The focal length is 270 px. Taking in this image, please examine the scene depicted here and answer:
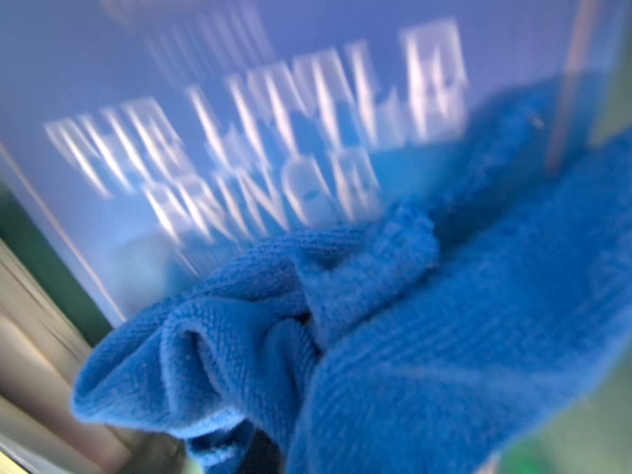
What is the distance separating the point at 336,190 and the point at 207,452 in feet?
0.303

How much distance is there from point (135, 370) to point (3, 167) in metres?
0.070

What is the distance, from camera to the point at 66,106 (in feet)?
0.207

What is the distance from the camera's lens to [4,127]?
0.067 m

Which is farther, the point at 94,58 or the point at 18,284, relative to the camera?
the point at 18,284

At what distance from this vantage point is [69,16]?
54mm

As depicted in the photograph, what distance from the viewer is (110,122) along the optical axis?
0.211 ft

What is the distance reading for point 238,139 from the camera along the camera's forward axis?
0.065m

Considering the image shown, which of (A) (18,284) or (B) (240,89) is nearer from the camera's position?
(B) (240,89)

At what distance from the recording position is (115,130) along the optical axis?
0.065m

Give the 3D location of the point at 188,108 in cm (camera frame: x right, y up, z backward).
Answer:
(-3.1, 2.9, -6.2)

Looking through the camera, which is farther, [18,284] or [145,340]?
[18,284]

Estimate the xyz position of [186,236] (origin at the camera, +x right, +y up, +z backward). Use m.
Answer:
(-0.041, 0.000, -0.082)

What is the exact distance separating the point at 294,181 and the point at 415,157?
0.031 m

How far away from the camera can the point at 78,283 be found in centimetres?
9.8

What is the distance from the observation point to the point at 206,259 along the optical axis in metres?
0.086

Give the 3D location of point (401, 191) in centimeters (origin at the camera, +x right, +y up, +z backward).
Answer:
(2.2, 1.1, -7.1)

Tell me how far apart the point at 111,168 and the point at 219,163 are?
32mm

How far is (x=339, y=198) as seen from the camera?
0.073 meters

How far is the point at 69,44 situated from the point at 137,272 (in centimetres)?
6.4

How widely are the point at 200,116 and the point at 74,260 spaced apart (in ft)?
0.244
